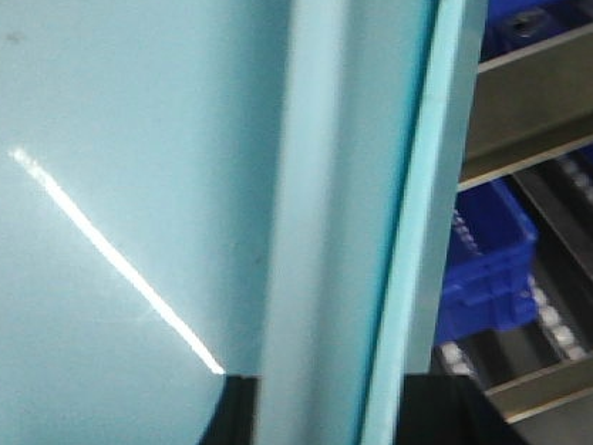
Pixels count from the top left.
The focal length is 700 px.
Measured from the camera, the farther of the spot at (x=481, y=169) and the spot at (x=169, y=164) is the spot at (x=481, y=169).
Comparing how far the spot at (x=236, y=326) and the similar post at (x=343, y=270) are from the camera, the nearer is the similar post at (x=343, y=270).
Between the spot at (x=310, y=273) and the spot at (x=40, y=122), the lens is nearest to the spot at (x=310, y=273).
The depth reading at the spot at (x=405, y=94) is 10 cm.
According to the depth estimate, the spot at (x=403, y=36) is 10 cm from the camera.
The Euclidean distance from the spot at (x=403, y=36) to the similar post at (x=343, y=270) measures 3 cm.
